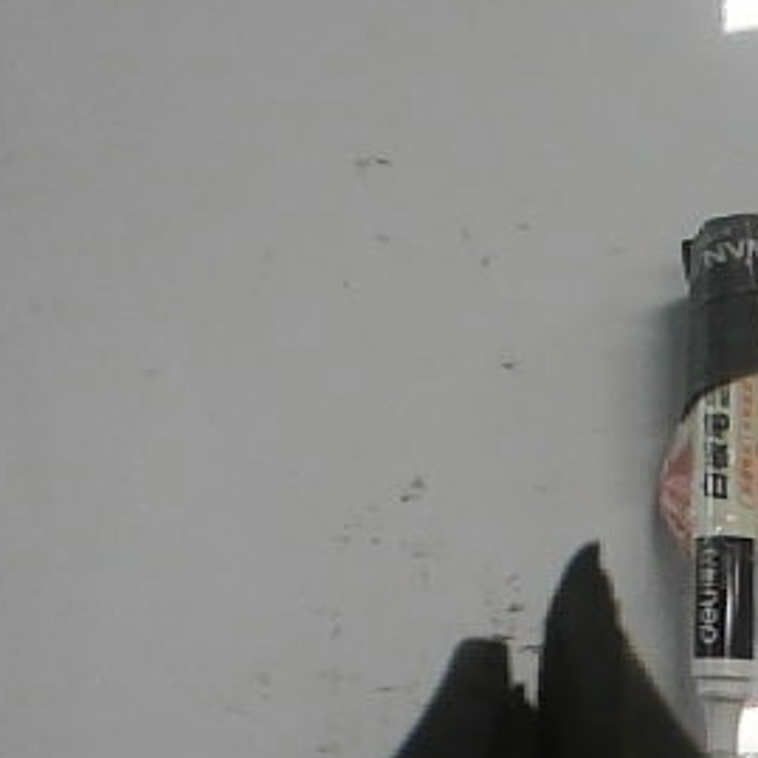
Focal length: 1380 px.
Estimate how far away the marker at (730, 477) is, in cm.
33.1
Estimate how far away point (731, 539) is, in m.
0.322
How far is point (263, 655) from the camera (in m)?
0.346
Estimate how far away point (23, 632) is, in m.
0.351
